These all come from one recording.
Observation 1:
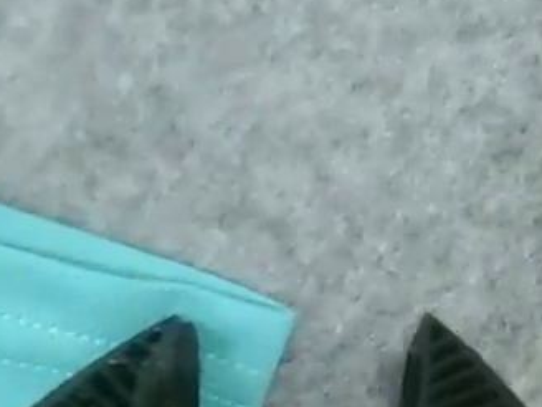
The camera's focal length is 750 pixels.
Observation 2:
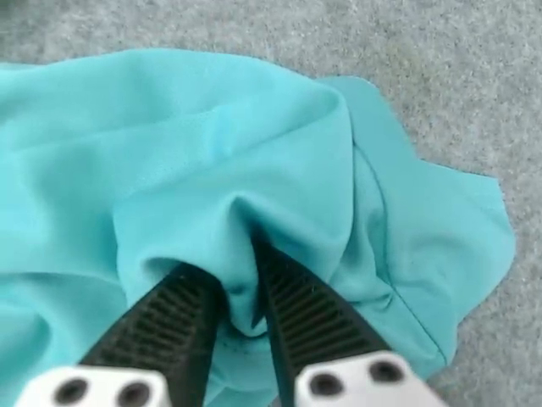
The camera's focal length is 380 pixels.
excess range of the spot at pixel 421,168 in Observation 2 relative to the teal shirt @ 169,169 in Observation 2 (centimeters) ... 2.3
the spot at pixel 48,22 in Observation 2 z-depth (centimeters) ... 14.1
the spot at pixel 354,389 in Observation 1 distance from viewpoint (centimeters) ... 12.8
